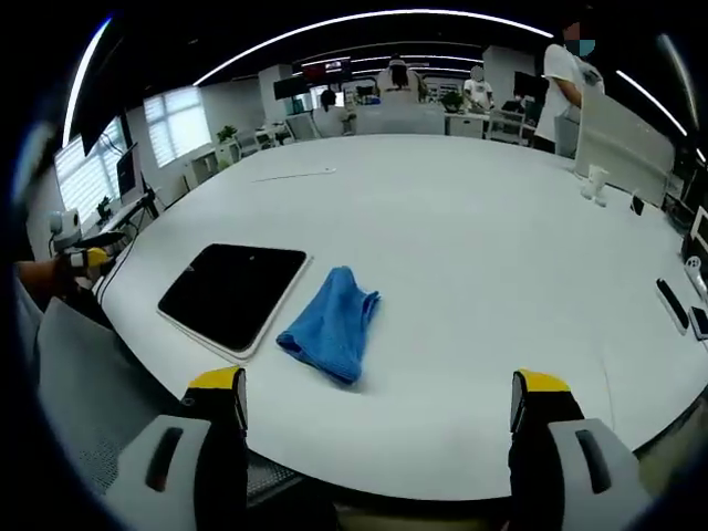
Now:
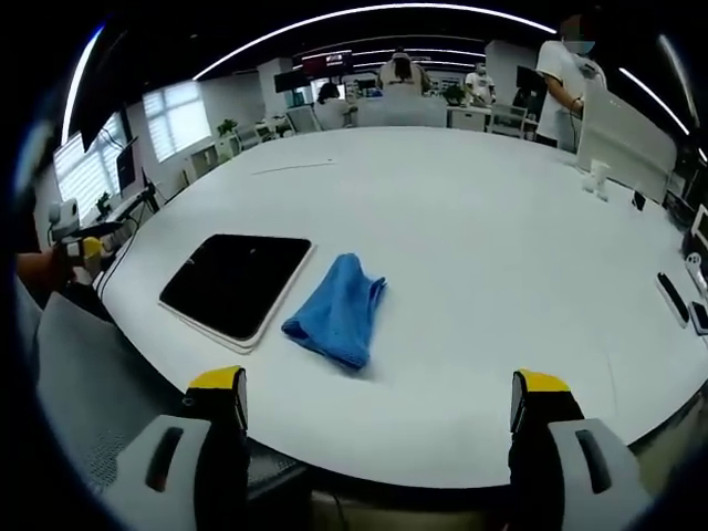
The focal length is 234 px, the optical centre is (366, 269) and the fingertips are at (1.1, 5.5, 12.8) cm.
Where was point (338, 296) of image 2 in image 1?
[331, 310]
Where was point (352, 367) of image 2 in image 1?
[344, 381]
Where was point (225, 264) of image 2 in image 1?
[223, 273]
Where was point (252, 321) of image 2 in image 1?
[249, 332]
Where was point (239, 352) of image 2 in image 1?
[236, 362]
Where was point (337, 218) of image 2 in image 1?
[333, 228]
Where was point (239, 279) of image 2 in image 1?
[236, 289]
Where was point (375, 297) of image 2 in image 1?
[368, 310]
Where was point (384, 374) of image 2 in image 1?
[377, 386]
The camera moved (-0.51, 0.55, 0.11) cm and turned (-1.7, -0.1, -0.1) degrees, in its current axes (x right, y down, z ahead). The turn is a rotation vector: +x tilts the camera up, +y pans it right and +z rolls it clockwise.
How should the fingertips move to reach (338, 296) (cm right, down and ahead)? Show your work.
Match in image 1: (331, 310)
Lens distortion: small
Corrected for the turn = (331, 310) rotated by (1.7, 0.1, 0.1) degrees = (332, 303)
Disparity in y = 303 - 296 = 7 px, too small to triangulate
Depth by eye ~ 19.8 cm
Right of the camera = (x - centre x) * depth / focal length = (338 - 366) * 19.8 / 234 = -2.4 cm
Down from the camera = (y - centre y) * depth / focal length = (296 - 269) * 19.8 / 234 = 2.3 cm
From the fingertips = (right, down, depth) - fingertips = (-2.4, 2.3, 19.8) - (1.1, 5.5, 12.8) = (-3.5, -3.2, 7.0) cm
If I closed now, would that point be between the fingertips? no
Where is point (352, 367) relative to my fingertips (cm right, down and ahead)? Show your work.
Match in image 1: (344, 381)
Lens distortion: small
Corrected for the turn = (344, 381) rotated by (1.7, 0.1, 0.1) degrees = (345, 373)
Disparity in x = 345 - 352 = -7 px, too small to triangulate
Depth by eye ~ 15.9 cm
Right of the camera ~ -1.0 cm
Down from the camera ~ 7.2 cm
From the fingertips = (right, down, depth) - fingertips = (-1.0, 7.2, 15.9) - (1.1, 5.5, 12.8) = (-2.1, 1.7, 3.1) cm
If I closed now, would that point be between the fingertips? no
